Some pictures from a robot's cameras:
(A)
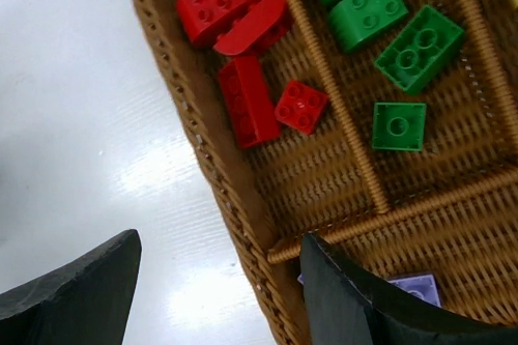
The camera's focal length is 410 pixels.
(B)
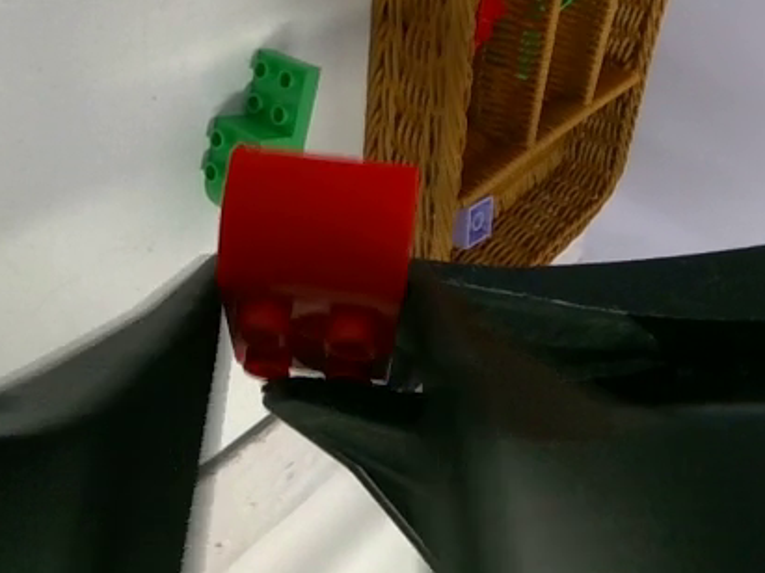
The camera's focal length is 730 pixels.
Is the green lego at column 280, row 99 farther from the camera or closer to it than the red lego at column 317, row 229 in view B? Farther.
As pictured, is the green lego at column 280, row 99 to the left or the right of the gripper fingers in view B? Left.
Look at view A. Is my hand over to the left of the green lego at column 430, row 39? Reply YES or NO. YES.
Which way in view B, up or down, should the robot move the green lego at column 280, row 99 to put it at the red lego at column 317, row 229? Down.
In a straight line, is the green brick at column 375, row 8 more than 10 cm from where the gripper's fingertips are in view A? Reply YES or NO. YES.
